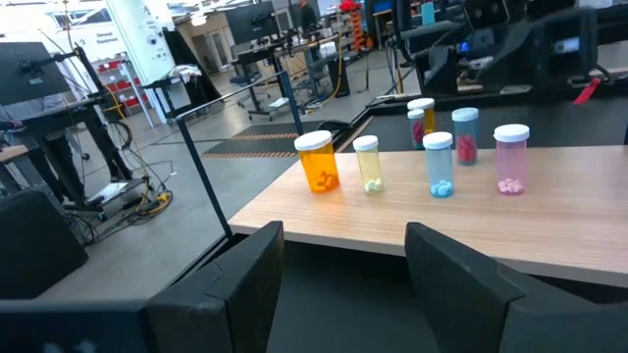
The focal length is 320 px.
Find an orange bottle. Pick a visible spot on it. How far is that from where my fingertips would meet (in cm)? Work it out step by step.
Where the fingertips would meet: at (346, 235), depth: about 11.0 cm
Orange bottle: at (316, 162), depth: about 37.7 cm
Ahead = object depth - fingertip depth = 37.7 - 11.0 = 26.7 cm
Right of the fingertips: about -1.1 cm
Down from the fingertips: about -4.0 cm
Distance = sqrt(ahead^2 + right^2 + down^2) = sqrt(26.7^2 + (-1.1)^2 + (-4.0)^2) = 27.0 cm
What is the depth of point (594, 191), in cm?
26.9
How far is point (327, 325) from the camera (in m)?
0.266
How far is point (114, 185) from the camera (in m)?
2.525
